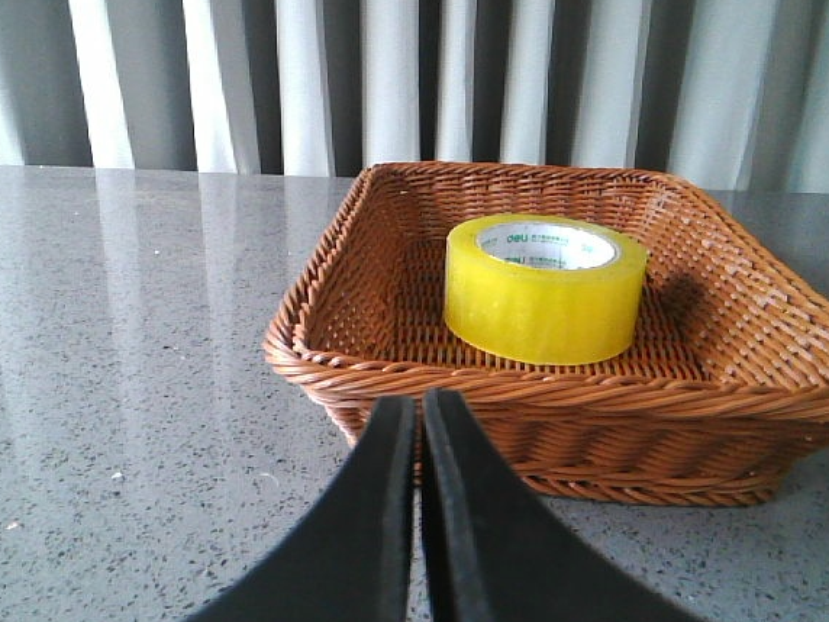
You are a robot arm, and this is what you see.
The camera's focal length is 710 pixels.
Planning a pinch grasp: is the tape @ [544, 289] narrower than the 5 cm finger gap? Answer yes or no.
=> No
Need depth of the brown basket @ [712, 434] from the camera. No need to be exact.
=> Its depth is about 26 cm.
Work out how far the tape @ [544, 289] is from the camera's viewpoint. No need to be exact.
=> About 36 cm.
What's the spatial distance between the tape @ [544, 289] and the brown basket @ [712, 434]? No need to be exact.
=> Around 12 cm, point to point.
